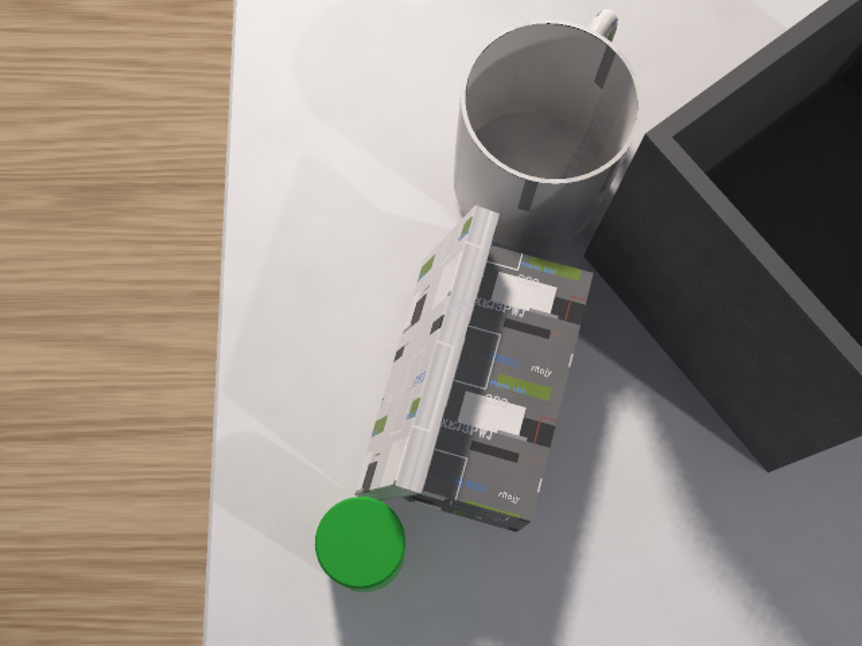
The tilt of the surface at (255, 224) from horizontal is 0°.
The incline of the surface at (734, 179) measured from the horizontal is 0°.
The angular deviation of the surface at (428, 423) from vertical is 76°.
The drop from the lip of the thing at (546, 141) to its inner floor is 8.2cm.
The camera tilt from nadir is 16°.
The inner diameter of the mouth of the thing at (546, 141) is 7.5cm.
